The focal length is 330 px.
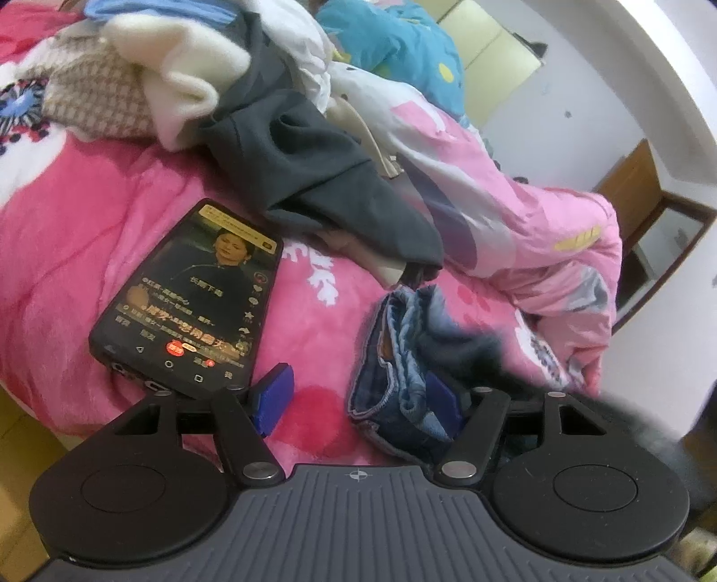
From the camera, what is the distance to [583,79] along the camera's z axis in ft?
5.919

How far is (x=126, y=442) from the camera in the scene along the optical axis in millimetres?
60

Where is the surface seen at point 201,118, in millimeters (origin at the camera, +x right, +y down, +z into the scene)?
(-117, -134, 207)

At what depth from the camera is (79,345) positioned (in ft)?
0.374

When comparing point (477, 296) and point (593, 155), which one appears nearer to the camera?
point (477, 296)

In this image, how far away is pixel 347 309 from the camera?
0.262 metres

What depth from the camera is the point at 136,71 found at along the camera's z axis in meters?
0.178

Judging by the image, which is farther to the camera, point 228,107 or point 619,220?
point 619,220

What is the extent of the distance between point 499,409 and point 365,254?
0.777 ft

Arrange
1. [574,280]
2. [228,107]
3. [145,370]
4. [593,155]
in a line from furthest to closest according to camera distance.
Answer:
[593,155], [574,280], [228,107], [145,370]

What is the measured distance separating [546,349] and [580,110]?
2417mm

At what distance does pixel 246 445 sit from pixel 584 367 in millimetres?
937

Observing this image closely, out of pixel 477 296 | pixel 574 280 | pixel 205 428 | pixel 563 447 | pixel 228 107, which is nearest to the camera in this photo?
pixel 563 447

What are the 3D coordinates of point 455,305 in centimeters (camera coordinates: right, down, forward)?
(14.2, 1.0, 48.8)

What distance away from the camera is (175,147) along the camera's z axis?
218mm

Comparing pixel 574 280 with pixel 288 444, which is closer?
pixel 288 444

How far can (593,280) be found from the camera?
67.8 centimetres

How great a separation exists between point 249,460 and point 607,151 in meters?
3.065

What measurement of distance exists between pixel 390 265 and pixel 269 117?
18.1cm

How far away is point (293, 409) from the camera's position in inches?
6.09

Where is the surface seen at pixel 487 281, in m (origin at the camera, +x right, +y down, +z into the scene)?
(0.280, -0.037, 0.704)

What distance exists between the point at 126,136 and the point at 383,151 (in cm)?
40.6

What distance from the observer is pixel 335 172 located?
0.895 ft
